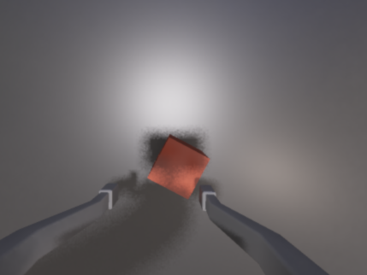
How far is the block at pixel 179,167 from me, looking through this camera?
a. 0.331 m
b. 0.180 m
b
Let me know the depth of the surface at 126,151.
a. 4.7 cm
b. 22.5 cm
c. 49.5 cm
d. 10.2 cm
b
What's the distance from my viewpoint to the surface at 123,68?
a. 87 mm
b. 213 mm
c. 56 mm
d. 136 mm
b
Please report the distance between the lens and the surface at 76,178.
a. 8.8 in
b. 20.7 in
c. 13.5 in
a
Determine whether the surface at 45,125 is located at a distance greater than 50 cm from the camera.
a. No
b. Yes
a
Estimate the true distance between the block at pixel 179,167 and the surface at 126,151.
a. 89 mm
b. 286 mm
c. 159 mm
a
